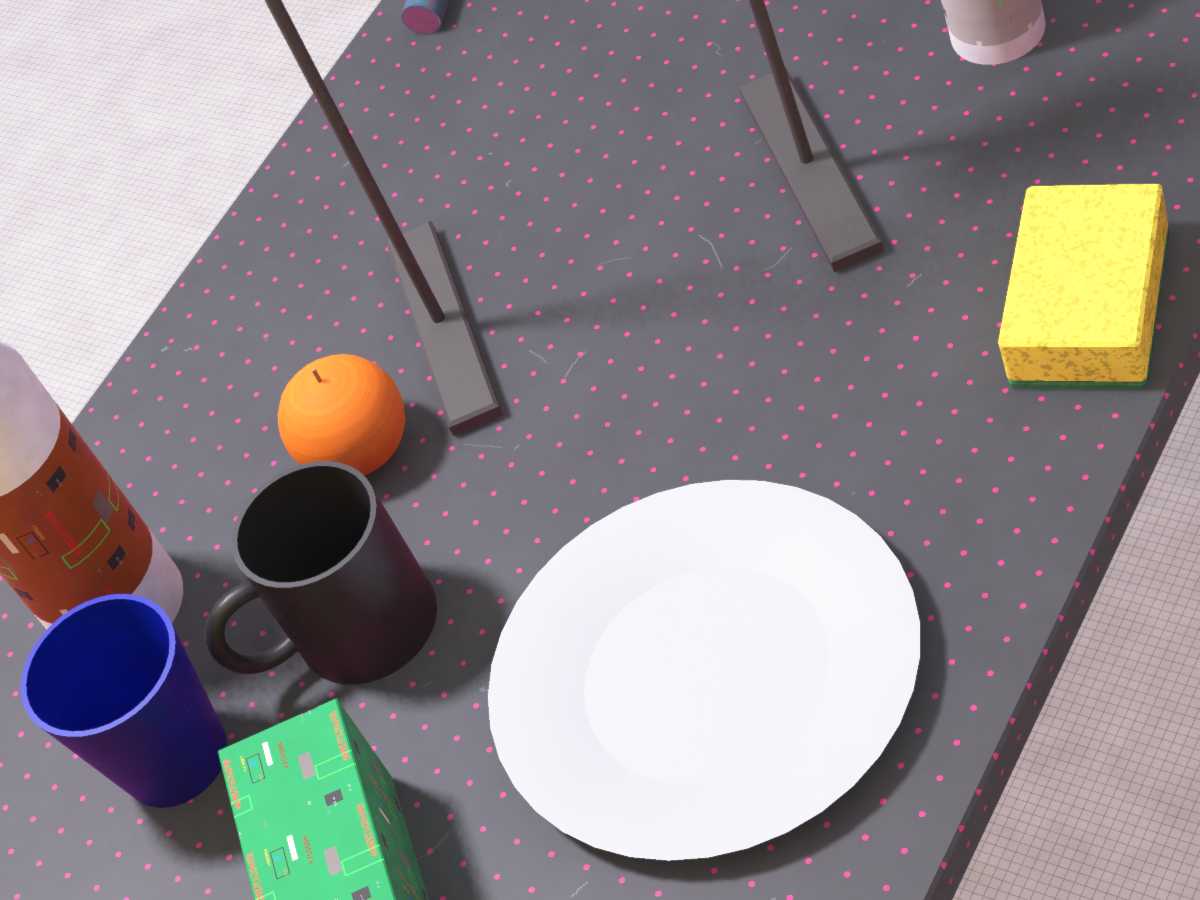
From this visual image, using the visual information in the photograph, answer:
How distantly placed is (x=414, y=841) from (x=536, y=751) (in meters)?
0.07

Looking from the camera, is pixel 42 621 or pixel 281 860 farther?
pixel 42 621

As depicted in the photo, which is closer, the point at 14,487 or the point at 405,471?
the point at 14,487

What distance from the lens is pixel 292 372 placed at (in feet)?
4.61

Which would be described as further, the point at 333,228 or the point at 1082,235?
the point at 333,228

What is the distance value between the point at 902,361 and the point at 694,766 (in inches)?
10.18

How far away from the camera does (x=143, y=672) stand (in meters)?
1.25

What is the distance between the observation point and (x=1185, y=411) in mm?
2322

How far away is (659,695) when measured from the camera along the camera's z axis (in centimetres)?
119.0

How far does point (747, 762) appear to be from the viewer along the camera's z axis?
1153 millimetres

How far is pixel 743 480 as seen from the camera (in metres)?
1.24

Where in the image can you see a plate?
(704,669)

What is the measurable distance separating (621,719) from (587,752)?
2.4 cm

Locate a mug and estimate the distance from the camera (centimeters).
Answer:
(339, 605), 120.1 centimeters

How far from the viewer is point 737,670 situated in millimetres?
1186

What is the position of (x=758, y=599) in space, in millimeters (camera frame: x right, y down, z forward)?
(79, 75, 1208)

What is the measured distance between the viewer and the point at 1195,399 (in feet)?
7.63

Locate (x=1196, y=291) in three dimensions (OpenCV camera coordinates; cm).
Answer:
(30.8, -8.2, 125.2)

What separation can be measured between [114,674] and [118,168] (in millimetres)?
1857
